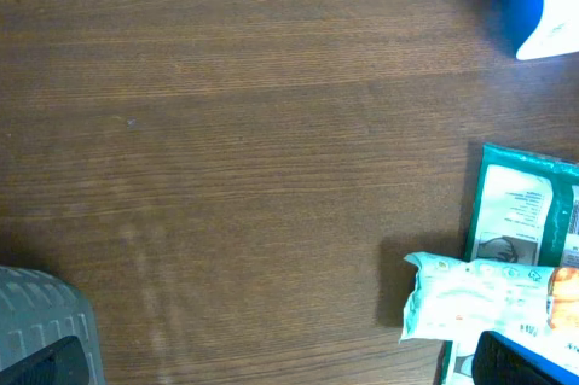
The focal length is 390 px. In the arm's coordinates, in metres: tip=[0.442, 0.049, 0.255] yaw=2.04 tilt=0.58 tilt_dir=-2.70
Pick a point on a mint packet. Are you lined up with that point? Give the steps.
Mint packet: pixel (549, 206)
Where the gripper would land: (277, 291)
Offset right in the picture ≈ 0.248 m
Offset up in the picture ≈ 0.077 m
Picture right, in the arm's axes = (cos(yaw), sin(yaw)) = (cos(2.04), sin(2.04)) = (-0.452, 0.892)
Picture up, in the arm's axes = (-sin(yaw), cos(yaw)) = (-0.892, -0.452)
Move = offset right · picture right + offset up · picture up = 0.248 · (-0.452, 0.892) + 0.077 · (-0.892, -0.452) = (-0.181, 0.186) m
Goal = tip + move = (0.442, 0.049) + (-0.181, 0.186) = (0.261, 0.235) m
Length of the move = √((-0.181)² + 0.186²) = 0.260 m
Lined up (within 0.02 m)? 0.260 ≥ 0.02, so no
